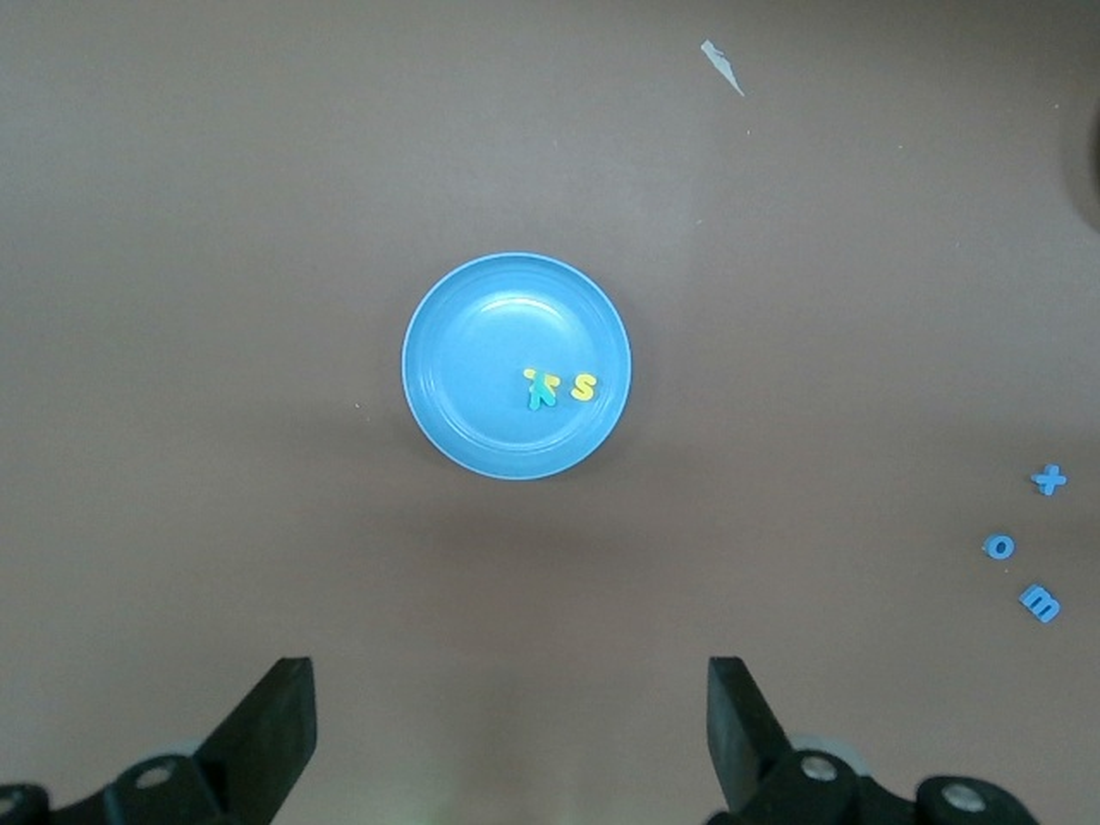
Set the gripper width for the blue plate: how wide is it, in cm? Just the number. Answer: 19.7
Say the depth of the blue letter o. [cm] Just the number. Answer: 64.3
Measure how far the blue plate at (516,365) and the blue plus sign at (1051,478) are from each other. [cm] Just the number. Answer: 52.1
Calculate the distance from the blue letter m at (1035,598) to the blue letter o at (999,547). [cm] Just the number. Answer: 6.9
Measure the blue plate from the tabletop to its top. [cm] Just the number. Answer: 2.1
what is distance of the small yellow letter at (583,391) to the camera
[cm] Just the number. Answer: 59.5
